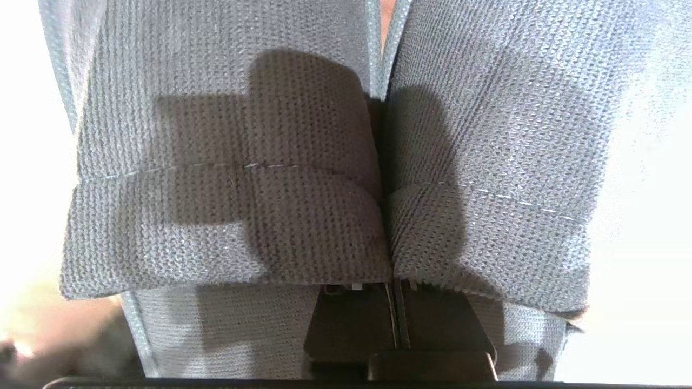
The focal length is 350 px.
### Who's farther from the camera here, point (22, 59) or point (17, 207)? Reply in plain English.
Of point (22, 59) and point (17, 207), the camera is farther from point (17, 207).

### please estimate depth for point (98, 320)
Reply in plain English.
In camera coordinates, point (98, 320) has a depth of 51.9 centimetres.

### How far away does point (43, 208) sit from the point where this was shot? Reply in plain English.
Seen from the camera, point (43, 208) lies at a depth of 47.8 centimetres.

